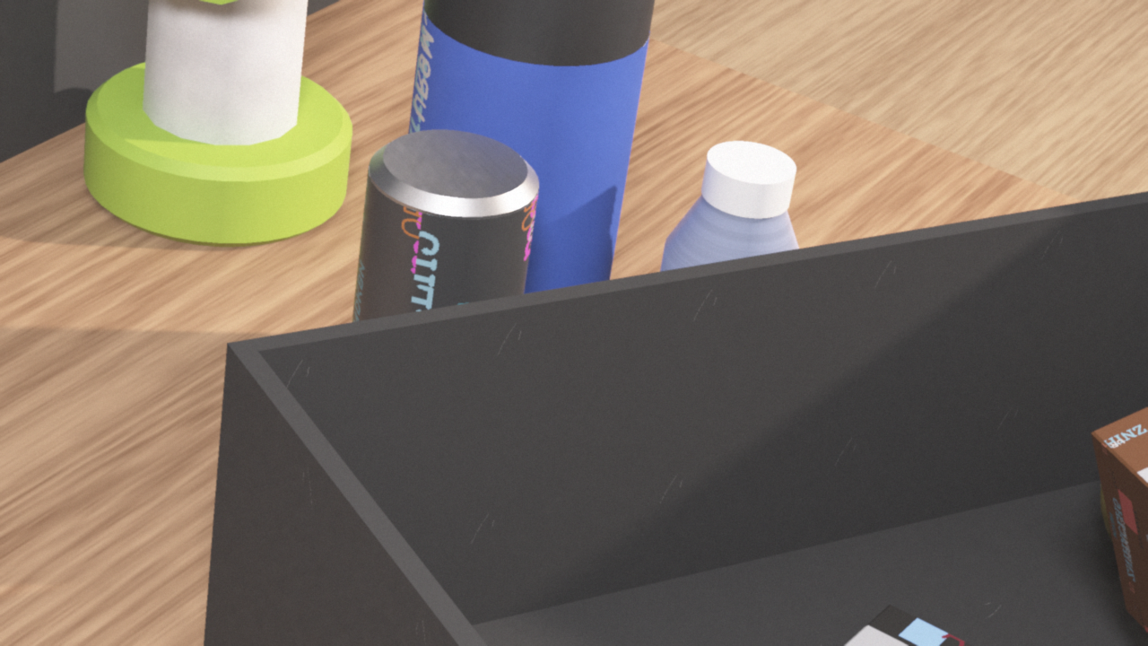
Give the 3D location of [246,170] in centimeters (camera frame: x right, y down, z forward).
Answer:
(-12.5, -5.8, 100.1)

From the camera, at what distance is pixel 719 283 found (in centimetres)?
80.6

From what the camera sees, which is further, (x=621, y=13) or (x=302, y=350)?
(x=621, y=13)

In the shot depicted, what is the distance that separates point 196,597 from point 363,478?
8.8cm

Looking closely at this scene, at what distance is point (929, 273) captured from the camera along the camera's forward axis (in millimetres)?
850

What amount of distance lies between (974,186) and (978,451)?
0.264m

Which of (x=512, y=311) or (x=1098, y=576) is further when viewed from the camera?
(x=1098, y=576)

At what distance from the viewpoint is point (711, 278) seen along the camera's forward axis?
80.3cm

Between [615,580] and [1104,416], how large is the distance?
20.0 centimetres

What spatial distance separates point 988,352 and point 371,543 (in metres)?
0.294

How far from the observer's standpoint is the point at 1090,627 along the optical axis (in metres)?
0.873

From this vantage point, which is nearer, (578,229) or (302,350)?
(302,350)

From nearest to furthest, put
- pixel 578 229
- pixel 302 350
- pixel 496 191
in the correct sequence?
pixel 302 350
pixel 496 191
pixel 578 229

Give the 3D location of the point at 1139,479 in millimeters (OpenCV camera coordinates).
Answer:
(168, 46, 781)

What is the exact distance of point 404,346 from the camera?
756mm

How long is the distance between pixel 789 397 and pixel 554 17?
0.143 m

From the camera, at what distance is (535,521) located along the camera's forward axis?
81.9cm

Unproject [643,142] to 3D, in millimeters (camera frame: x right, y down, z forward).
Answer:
(30, -79, 1144)

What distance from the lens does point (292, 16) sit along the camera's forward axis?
3.288 ft

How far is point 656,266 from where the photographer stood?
41.36 inches

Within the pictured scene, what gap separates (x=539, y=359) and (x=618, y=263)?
0.876 feet

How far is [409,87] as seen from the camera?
3.802 ft

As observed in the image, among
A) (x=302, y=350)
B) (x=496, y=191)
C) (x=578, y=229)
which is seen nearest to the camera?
(x=302, y=350)
